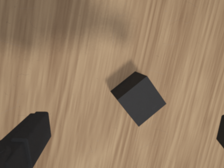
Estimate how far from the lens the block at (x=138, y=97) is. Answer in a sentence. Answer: I'd say 21.3 cm.
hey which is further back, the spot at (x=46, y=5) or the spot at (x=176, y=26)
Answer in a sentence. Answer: The more distant is the spot at (x=176, y=26).
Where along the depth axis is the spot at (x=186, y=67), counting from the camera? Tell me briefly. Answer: Roughly 26.7 cm.
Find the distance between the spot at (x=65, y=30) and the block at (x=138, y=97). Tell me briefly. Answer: Around 11.9 cm, point to point.
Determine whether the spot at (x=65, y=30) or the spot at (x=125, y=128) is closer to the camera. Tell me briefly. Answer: The spot at (x=65, y=30), I think.
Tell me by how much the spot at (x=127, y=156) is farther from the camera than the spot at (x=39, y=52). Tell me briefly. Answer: Estimated 5.1 cm.
